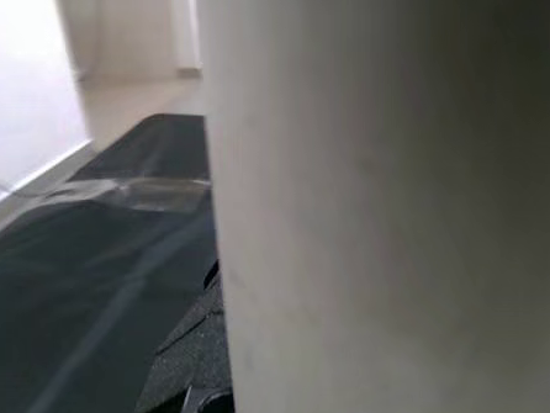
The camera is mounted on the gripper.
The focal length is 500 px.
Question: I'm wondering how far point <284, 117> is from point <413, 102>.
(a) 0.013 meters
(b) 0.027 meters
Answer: a

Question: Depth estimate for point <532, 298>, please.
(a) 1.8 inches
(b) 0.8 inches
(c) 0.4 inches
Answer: a

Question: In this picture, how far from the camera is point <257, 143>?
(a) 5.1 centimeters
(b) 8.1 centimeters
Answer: a

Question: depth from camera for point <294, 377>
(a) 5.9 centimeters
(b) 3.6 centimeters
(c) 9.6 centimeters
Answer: a

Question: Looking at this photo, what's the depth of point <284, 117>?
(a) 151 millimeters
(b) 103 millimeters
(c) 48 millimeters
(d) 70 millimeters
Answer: c

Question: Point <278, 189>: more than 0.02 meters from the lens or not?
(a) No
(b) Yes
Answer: b

